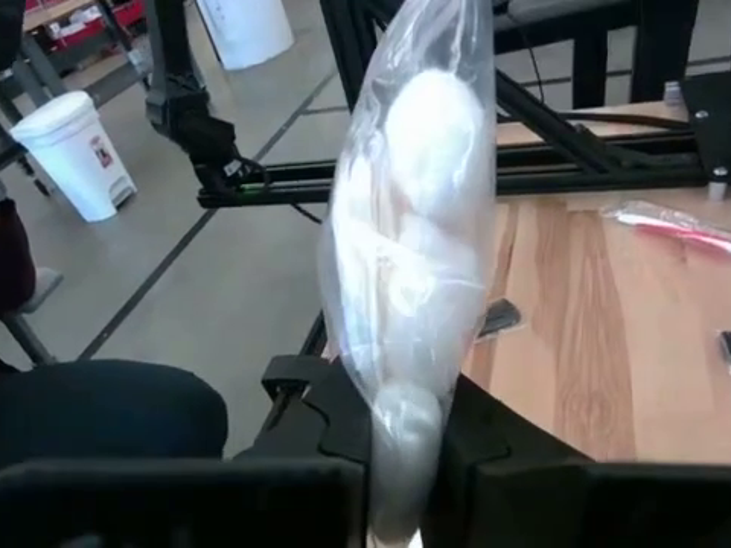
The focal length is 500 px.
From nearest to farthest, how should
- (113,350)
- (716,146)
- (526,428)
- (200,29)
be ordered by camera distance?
(526,428) < (716,146) < (113,350) < (200,29)

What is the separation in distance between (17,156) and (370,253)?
3.454 meters

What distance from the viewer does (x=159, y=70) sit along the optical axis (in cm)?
55.3

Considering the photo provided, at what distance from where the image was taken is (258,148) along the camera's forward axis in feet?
9.445

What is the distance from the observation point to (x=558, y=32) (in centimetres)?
77.5

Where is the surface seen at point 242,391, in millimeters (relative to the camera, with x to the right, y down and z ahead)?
(-380, 364, 1502)

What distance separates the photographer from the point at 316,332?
1.454 ft

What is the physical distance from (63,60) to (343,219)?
403.1cm

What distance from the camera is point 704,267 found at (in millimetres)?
393

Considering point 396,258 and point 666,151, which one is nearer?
point 396,258

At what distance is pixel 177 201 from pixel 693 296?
263.3 centimetres

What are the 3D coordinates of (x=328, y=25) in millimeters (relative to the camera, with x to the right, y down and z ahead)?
(-36, -234, 462)

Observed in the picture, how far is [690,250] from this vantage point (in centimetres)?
40.8

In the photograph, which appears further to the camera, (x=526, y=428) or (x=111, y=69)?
(x=111, y=69)

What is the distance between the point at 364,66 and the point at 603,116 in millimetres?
293

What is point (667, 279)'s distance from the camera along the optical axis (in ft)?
1.287

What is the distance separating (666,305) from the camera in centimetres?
37.5
